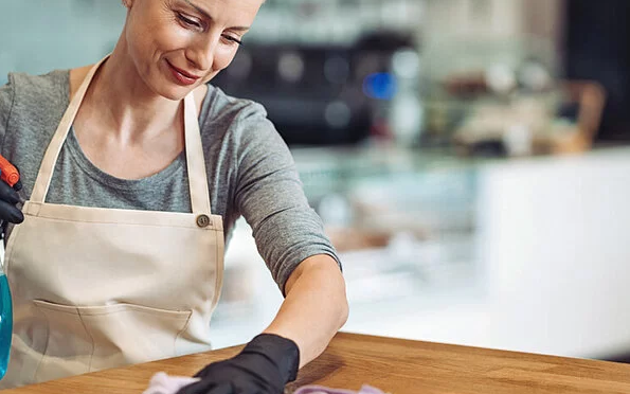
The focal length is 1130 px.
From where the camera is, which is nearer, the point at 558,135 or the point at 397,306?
the point at 397,306

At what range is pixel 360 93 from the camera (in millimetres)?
5497

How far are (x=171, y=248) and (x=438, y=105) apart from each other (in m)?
3.07

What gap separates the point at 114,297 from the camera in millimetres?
1673

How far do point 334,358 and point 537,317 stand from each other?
2.72 meters

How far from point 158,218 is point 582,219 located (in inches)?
115

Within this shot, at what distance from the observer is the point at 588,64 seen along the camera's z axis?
5.27 metres

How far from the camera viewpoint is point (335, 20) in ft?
18.3

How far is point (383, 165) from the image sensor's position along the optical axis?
363 centimetres

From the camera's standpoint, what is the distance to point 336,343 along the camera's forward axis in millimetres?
1640

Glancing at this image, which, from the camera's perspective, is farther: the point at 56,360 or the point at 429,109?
the point at 429,109

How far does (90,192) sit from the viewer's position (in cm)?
169

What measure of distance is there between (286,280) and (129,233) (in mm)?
263

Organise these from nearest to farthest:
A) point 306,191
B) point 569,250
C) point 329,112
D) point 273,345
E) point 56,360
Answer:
point 273,345 → point 56,360 → point 306,191 → point 569,250 → point 329,112

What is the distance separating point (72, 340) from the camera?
1.70 m

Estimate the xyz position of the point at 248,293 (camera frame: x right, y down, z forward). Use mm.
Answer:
(-182, 264, 3085)

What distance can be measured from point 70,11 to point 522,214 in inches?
83.1

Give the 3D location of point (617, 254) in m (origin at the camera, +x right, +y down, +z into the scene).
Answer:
(1.21, 0.23, 4.50)

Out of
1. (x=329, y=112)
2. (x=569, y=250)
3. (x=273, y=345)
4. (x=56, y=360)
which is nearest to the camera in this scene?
(x=273, y=345)

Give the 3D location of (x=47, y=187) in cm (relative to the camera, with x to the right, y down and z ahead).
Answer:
(-40, -1, 168)

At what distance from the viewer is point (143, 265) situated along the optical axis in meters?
1.68

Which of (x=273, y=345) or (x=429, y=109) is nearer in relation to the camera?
(x=273, y=345)

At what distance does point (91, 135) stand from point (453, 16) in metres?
4.35
